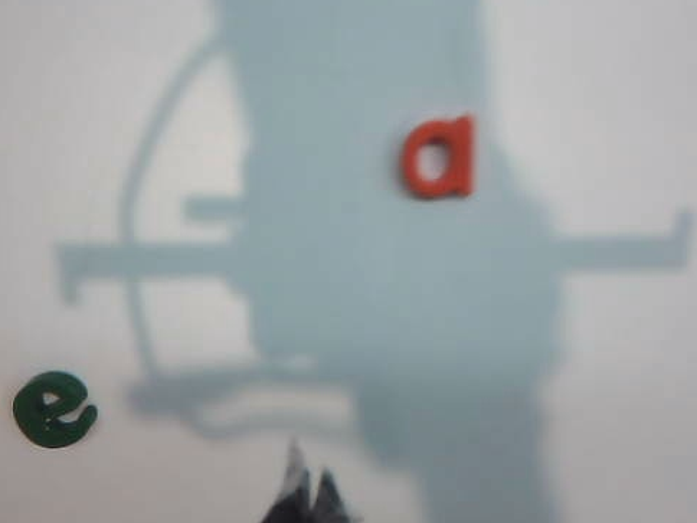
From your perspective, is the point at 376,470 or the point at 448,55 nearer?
the point at 448,55

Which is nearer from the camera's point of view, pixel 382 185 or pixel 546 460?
pixel 382 185

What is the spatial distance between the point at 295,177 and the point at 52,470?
12.7cm

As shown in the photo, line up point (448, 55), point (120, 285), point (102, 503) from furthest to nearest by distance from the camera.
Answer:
point (102, 503)
point (120, 285)
point (448, 55)

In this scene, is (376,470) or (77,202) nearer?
(77,202)

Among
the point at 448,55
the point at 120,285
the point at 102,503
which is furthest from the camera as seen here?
the point at 102,503

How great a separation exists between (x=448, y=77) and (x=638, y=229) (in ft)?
0.255

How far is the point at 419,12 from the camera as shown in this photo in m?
0.182

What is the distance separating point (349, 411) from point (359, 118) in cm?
9.6

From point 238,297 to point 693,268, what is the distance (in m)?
0.146

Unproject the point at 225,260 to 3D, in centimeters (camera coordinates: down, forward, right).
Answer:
(-0.1, 20.4, -3.8)

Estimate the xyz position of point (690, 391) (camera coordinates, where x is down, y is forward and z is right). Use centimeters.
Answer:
(4.4, 22.1, 11.6)

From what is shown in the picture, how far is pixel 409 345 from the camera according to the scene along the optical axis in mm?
214

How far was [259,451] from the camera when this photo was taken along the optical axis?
0.734 feet

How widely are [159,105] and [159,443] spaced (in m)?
0.110

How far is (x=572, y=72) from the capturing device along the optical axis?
0.618 feet

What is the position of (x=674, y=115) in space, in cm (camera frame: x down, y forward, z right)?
(-4.4, 19.3, 9.8)

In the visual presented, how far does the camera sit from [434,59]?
0.186 meters

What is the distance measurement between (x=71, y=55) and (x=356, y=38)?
8.0 centimetres

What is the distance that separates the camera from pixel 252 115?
0.626ft

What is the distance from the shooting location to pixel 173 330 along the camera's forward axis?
0.692 ft

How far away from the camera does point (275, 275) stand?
206mm

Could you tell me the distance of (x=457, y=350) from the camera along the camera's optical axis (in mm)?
215
